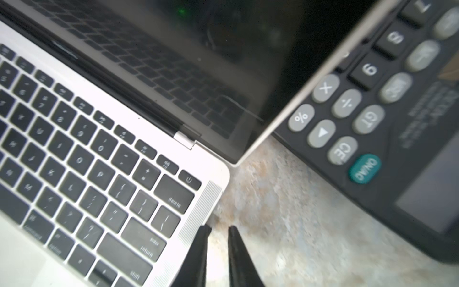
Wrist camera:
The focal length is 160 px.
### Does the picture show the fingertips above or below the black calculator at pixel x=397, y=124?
The fingertips appear below the black calculator at pixel x=397, y=124 in the picture.

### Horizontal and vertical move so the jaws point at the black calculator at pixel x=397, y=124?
9.8cm to the right and 5.7cm up in the gripper frame.

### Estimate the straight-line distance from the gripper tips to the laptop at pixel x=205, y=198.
Looks like 3.0cm.

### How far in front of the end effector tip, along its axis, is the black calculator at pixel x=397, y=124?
It's 2.2cm.

